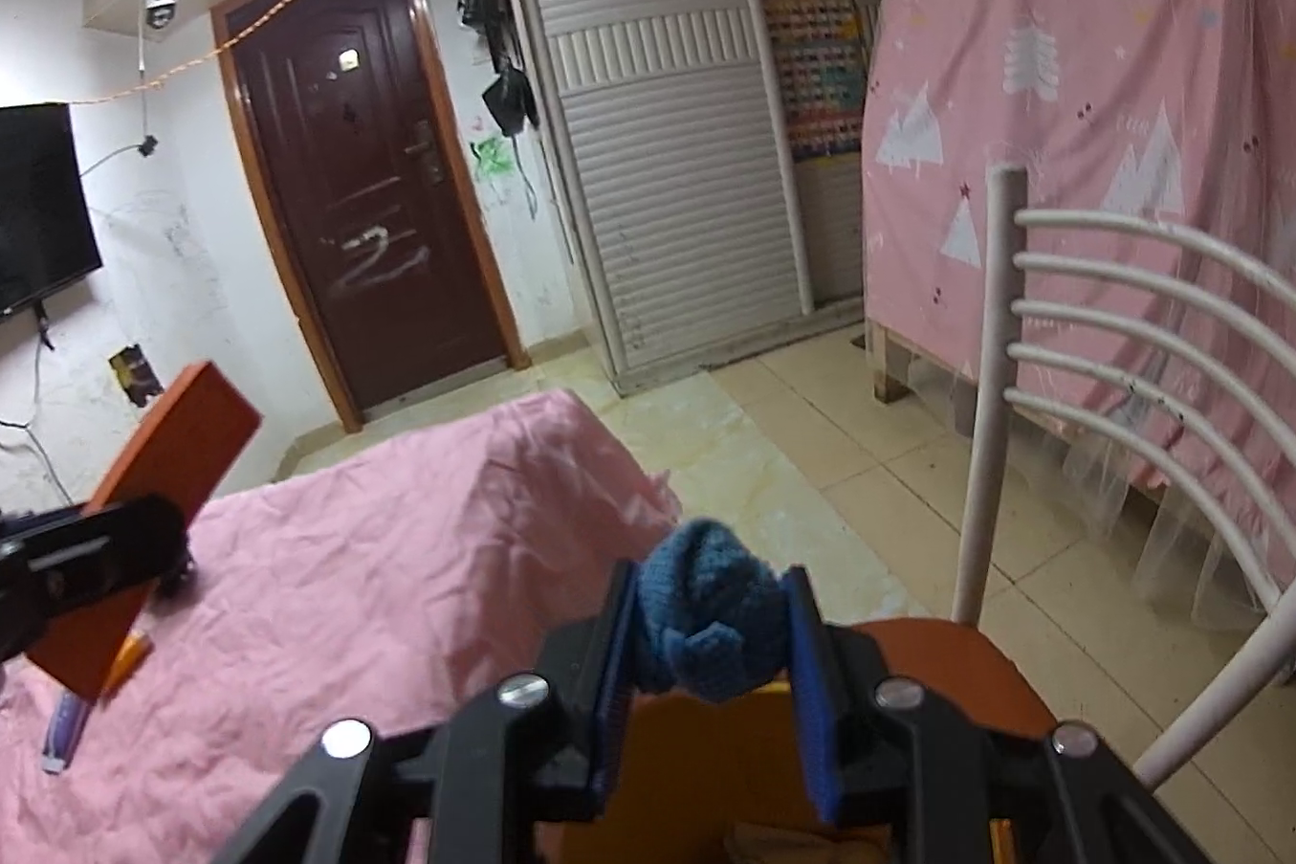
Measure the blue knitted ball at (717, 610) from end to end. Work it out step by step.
Physical size ≈ 2.7 cm
Opposite edges: (638, 609), (787, 612)
Apparent size = sqrt((787 - 638)^2 + (612 - 609)^2) = 149 px
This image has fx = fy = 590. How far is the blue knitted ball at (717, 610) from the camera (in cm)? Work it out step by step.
Depth = focal length * physical size / apparent size = 590 * 2.7 / 149 = 10.7 cm
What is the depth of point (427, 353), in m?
2.317
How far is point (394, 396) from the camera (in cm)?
234.2
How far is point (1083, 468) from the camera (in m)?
1.000
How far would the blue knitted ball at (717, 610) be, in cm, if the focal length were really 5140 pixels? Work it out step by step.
Depth = focal length * physical size / apparent size = 5140 * 2.7 / 149 = 93.1 cm
